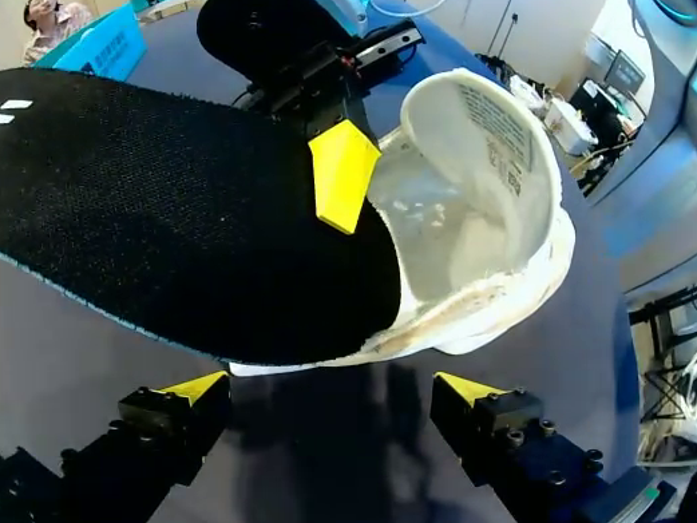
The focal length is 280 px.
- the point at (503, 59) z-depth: 1607 mm
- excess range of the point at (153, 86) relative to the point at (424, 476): 139 mm
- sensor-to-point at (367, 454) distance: 157 mm
